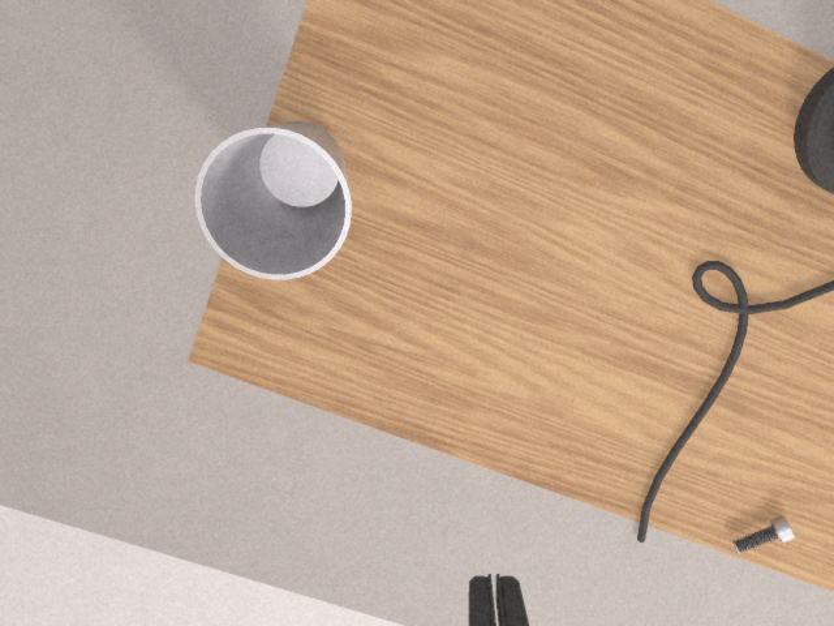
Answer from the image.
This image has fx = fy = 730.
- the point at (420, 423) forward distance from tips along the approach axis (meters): 0.369
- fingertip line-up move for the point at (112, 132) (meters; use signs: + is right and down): (-0.213, -0.025)
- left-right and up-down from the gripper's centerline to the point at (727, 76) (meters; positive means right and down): (+0.169, -0.059)
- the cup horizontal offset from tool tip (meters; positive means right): -0.112
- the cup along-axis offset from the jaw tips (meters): 0.356
